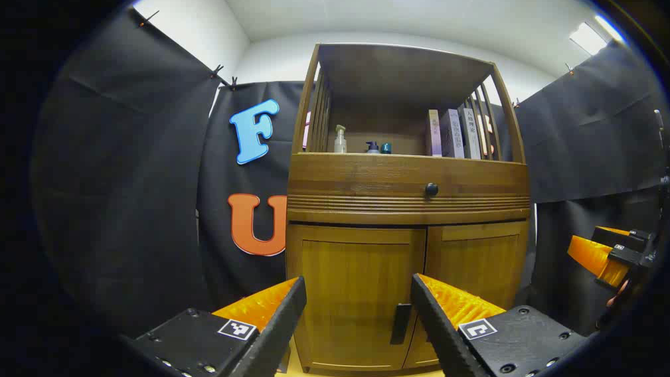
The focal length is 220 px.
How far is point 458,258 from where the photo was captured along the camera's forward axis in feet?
1.149

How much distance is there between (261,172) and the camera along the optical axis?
0.862 m

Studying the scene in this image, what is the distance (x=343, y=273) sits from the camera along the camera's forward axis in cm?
37.5

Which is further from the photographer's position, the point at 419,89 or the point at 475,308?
the point at 419,89

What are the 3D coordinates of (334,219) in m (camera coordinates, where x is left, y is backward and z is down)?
(0.002, -0.374, 0.062)

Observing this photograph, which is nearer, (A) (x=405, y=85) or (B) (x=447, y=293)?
(B) (x=447, y=293)

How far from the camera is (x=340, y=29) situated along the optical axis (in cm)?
143.8

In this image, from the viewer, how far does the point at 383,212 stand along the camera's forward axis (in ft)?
1.203

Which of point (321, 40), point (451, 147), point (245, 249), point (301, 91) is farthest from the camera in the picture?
point (321, 40)

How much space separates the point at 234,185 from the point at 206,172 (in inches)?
6.31

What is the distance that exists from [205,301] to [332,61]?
1.181m

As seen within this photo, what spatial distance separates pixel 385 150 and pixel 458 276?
1.879ft

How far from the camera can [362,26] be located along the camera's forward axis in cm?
139.9

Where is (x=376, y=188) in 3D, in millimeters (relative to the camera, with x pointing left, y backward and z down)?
(-75, -375, 1)

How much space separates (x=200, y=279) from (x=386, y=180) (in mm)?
891

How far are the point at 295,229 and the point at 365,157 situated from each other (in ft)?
0.656

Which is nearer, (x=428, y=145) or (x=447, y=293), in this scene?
(x=447, y=293)

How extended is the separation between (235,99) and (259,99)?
14.1cm

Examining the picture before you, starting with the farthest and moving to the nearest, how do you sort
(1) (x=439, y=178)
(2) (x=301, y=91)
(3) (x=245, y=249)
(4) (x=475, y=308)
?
(2) (x=301, y=91), (3) (x=245, y=249), (1) (x=439, y=178), (4) (x=475, y=308)

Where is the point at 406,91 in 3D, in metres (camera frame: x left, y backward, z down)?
(-0.255, -0.680, -0.412)

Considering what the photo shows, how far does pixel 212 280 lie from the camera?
31.01 inches

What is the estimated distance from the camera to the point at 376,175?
37.9 cm

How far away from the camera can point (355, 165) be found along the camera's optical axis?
38.5 cm
